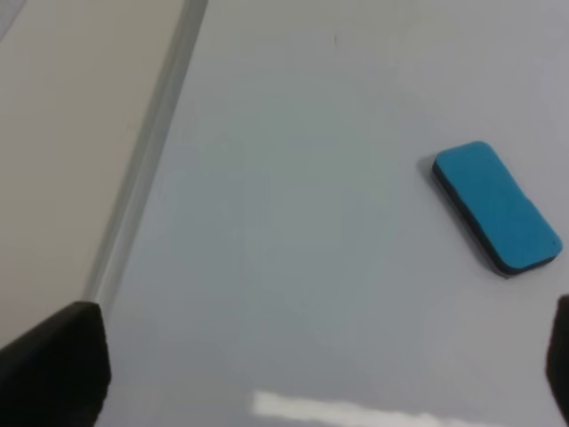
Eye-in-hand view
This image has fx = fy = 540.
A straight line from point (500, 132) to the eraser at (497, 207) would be 7.7 centimetres long.
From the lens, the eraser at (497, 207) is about 30.8 centimetres away.
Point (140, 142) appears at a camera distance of 36.1 centimetres.
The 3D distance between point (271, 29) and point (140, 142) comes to 13.2 centimetres.
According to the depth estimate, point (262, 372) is 29.0 centimetres from the camera.
